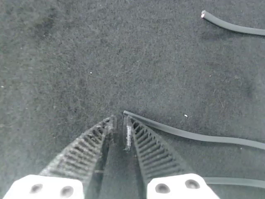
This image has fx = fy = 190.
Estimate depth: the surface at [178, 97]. About 15.4 centimeters.
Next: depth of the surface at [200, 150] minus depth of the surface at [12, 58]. About 2.2 centimeters.
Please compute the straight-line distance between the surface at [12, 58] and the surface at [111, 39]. About 7.1 centimeters.
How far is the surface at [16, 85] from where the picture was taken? About 13.0 centimeters.
